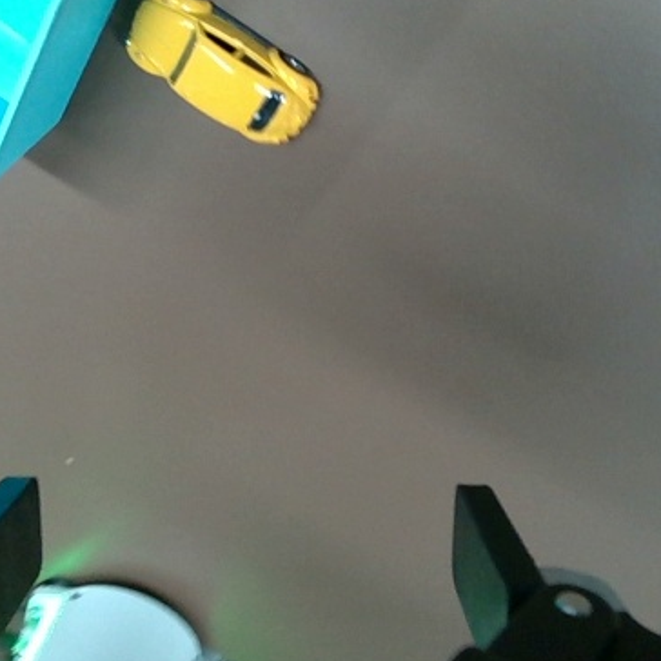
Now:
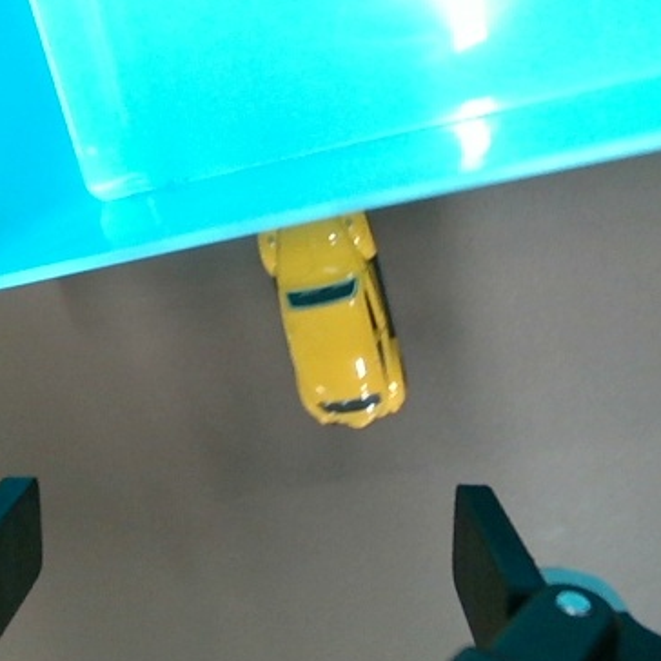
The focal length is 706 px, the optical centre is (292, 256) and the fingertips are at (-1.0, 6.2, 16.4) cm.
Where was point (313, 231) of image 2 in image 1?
[147, 21]
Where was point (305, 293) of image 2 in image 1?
[176, 67]
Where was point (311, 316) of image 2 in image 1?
[187, 79]
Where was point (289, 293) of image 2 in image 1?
[170, 76]
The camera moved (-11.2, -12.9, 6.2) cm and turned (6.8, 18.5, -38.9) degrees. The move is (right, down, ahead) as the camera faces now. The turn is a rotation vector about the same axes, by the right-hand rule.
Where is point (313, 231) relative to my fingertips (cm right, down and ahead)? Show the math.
Match in image 1: (147, 21)
Lens distortion: small
With the camera's turn undone = (147, 21) rotated by (-6.8, -18.5, 38.9) degrees = (85, -26)
Parallax in y = -26 - 231 = -257 px
Pixels from centre = -26 - 256 = -282 px
Depth = (focal length × move down - pixels from centre × move ahead) / parallax = (706 × (-12.9) - (-282) × 6.2) / (-257) = (-9107.4 - (-1748.4)) / (-257) = -7359 / (-257) = 28.6 cm
Right of the camera = (x - centre x) × depth / focal length = (313 - 292) × 28.6 / 706 = 0.9 cm
Down from the camera = (y - centre y) × depth / focal length = (231 - 256) × 28.6 / 706 = -1.0 cm
From the fingertips = (right, down, depth) - fingertips = (0.9, -1.0, 28.6) - (-1.0, 6.2, 16.4) = (1.9, -7.2, 12.2) cm
Between the fingers? no
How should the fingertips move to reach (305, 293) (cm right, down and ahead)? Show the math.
Match in image 1: (176, 67)
Lens distortion: small
With the camera's turn undone = (176, 67) rotated by (-6.8, -18.5, 38.9) degrees = (78, 29)
Parallax in y = 29 - 293 = -264 px
Pixels from centre = 29 - 256 = -227 px
Depth = (focal length × move down - pixels from centre × move ahead) / parallax = (706 × (-12.9) - (-227) × 6.2) / (-264) = (-9107.4 - (-1407.4)) / (-264) = -7700 / (-264) = 29.2 cm
Right of the camera = (x - centre x) × depth / focal length = (305 - 292) × 29.2 / 706 = 0.5 cm
Down from the camera = (y - centre y) × depth / focal length = (293 - 256) × 29.2 / 706 = 1.5 cm
From the fingertips = (right, down, depth) - fingertips = (0.5, 1.5, 29.2) - (-1.0, 6.2, 16.4) = (1.5, -4.7, 12.8) cm
Between the fingers? no
